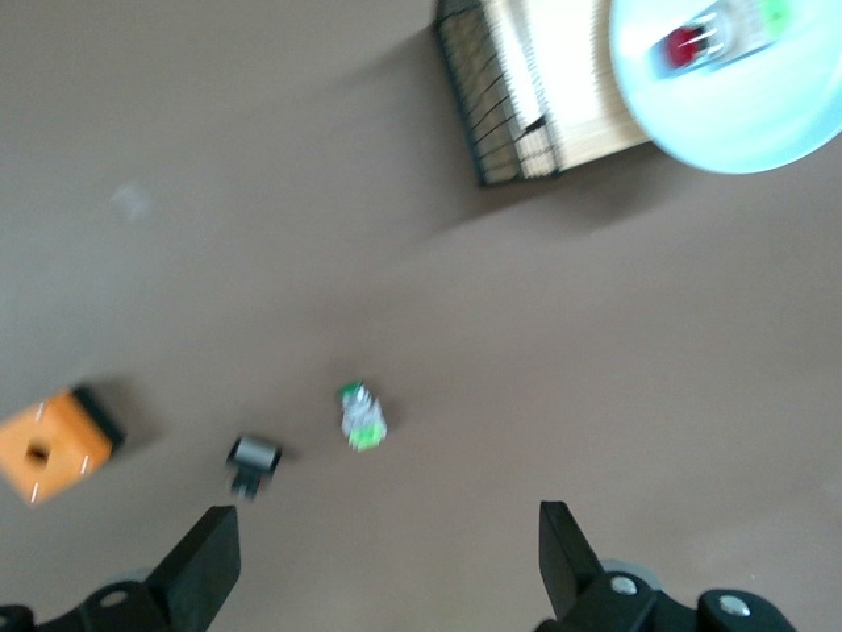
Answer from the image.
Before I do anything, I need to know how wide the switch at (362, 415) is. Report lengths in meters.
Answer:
0.044
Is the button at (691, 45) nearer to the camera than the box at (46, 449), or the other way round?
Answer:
button
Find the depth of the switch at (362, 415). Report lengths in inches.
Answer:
20.9
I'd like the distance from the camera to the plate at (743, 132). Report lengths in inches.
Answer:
13.8
